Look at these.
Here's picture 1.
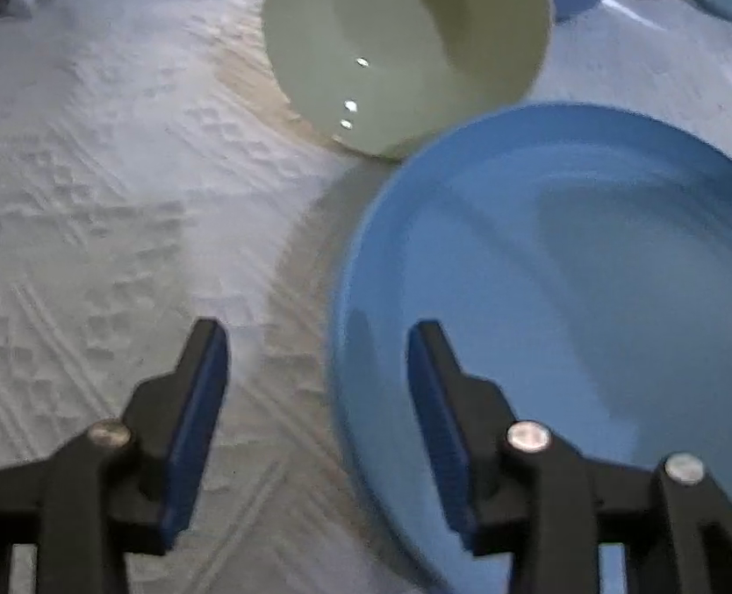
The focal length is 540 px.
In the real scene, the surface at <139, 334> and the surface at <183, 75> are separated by 152 mm, point to point.
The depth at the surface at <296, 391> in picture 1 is 173 mm.
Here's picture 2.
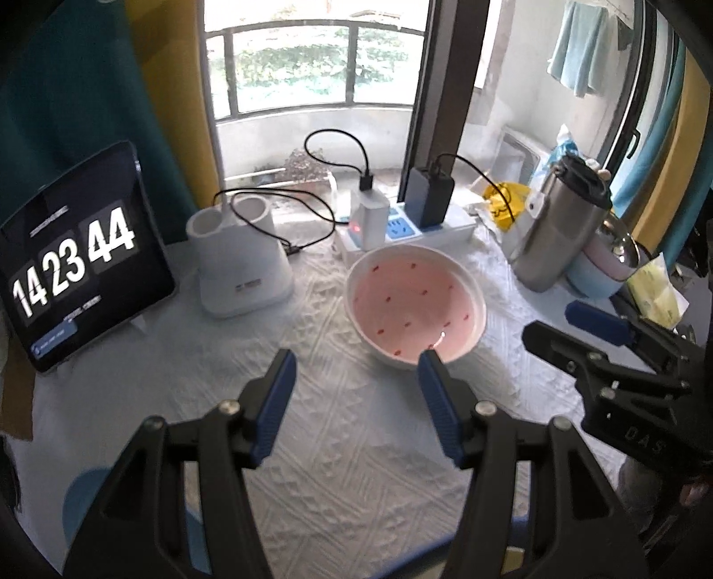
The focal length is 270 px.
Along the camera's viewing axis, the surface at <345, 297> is 208 mm out.
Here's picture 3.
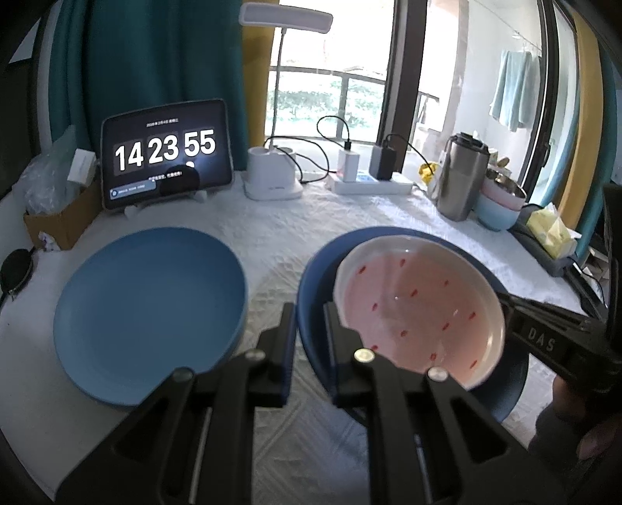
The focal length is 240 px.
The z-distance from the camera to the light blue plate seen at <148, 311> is 184 mm.
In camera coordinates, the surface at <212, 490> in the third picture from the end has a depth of 153 mm.
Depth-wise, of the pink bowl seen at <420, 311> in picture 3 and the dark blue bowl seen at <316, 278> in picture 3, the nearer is the dark blue bowl.
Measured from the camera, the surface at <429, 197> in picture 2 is 281 mm away.
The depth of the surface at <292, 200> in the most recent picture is 403 mm.
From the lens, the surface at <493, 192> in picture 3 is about 347 mm away.
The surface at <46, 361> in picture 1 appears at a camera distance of 165 mm.
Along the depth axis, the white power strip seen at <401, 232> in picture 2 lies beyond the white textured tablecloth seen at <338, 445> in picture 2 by 124 mm.
